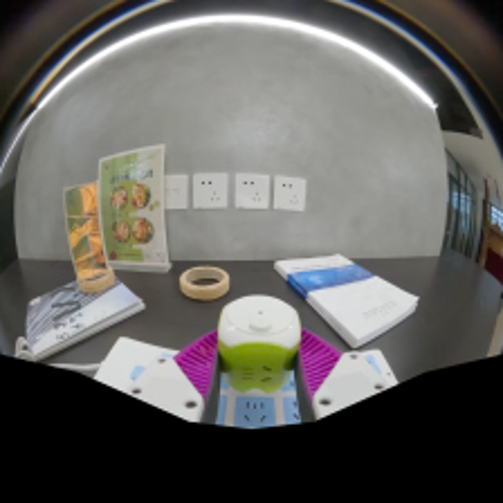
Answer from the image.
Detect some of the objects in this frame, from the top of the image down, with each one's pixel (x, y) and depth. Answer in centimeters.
green menu sign: [131, 183]; 39.3 cm
white wall socket: [176, 187]; 45.9 cm
white wall socket: [209, 189]; 47.4 cm
white wall socket: [252, 191]; 48.9 cm
white wall socket: [288, 191]; 50.0 cm
beige tape roll: [196, 272]; 42.0 cm
beige tape roll: [88, 286]; 29.8 cm
white and blue book: [360, 306]; 30.3 cm
blue and white power strip: [254, 409]; 12.8 cm

